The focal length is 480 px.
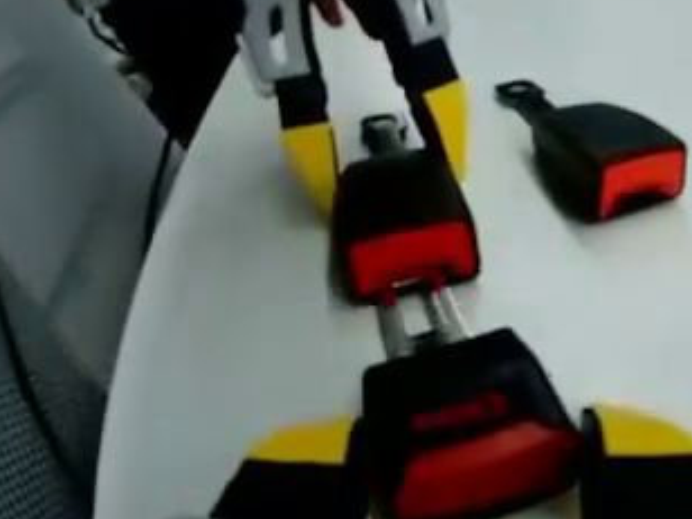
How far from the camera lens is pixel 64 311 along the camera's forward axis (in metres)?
0.199

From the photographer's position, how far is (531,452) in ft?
0.317

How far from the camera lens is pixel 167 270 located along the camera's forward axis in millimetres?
227

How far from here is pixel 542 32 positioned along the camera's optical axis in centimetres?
38.8

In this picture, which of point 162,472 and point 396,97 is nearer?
point 162,472

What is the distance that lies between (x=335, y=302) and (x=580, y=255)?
0.096 meters

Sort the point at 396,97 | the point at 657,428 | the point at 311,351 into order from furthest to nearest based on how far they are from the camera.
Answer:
the point at 396,97, the point at 311,351, the point at 657,428

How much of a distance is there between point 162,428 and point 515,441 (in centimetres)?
12.0

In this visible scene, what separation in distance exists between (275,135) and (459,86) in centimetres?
15.6

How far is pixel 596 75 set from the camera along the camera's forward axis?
0.290 meters

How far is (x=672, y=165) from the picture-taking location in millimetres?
156

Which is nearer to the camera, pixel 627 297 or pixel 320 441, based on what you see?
pixel 320 441

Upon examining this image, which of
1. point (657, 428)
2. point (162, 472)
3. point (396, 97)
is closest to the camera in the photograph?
point (657, 428)

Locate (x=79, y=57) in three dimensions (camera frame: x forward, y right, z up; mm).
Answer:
(269, -192, 127)

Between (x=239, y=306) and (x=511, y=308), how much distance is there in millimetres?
108

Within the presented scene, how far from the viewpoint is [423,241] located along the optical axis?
16.0 centimetres

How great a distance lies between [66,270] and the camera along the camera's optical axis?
0.691 feet

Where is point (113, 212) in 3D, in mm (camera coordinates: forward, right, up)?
(261, -142, 24)

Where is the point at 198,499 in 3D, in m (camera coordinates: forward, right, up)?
(0.131, -0.049, -0.075)

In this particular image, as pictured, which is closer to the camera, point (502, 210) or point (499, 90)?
point (502, 210)

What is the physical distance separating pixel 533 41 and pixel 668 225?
0.906 feet

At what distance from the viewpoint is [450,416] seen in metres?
0.106

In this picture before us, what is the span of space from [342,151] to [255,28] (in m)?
0.106
